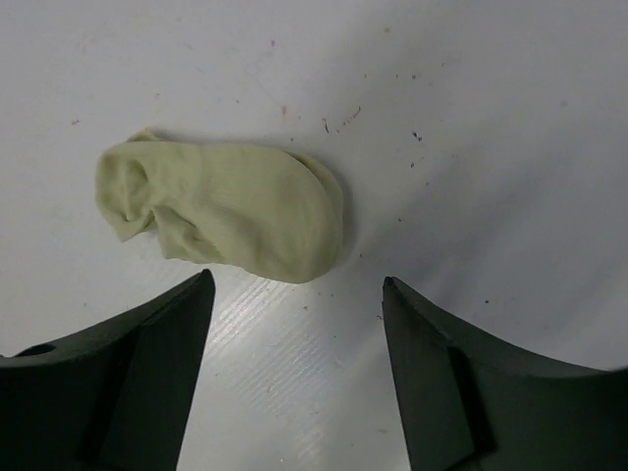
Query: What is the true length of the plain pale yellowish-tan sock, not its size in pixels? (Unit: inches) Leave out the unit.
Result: 5.9
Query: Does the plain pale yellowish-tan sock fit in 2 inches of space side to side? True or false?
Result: False.
